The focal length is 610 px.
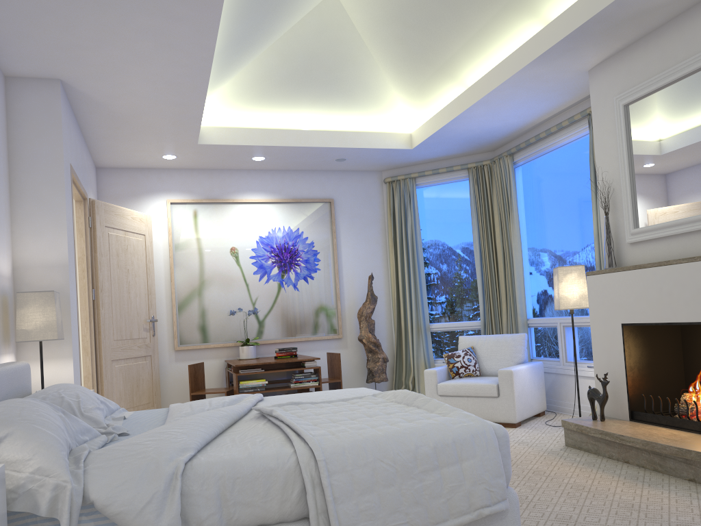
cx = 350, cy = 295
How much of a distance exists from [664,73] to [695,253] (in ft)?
3.45

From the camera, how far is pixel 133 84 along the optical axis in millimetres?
3865

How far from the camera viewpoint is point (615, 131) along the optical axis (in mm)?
3920

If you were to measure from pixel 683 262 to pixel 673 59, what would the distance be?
1172 millimetres

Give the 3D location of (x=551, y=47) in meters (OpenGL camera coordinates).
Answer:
(1.23, 1.52, -3.72)

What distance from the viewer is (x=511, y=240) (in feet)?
18.9

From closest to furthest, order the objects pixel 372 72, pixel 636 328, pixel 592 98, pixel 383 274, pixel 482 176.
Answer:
1. pixel 636 328
2. pixel 592 98
3. pixel 372 72
4. pixel 482 176
5. pixel 383 274

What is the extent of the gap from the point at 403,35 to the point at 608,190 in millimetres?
1986

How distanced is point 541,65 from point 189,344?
3923 millimetres

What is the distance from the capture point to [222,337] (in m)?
5.96

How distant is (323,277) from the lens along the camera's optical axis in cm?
630

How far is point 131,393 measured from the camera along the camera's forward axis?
5178mm

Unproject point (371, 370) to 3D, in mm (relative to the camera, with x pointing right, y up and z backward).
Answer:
(210, -752, -6110)

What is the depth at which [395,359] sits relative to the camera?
252 inches

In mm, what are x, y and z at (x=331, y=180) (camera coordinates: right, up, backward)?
(-199, 1215, -6403)

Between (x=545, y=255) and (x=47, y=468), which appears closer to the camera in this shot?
(x=47, y=468)

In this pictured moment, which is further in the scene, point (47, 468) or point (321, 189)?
point (321, 189)

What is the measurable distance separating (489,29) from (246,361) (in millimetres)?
3319

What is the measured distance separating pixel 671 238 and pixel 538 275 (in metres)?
2.05

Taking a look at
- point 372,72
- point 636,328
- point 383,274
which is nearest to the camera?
point 636,328

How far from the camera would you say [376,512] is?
194 centimetres

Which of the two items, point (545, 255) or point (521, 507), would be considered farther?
point (545, 255)

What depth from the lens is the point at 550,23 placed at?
3.71 meters
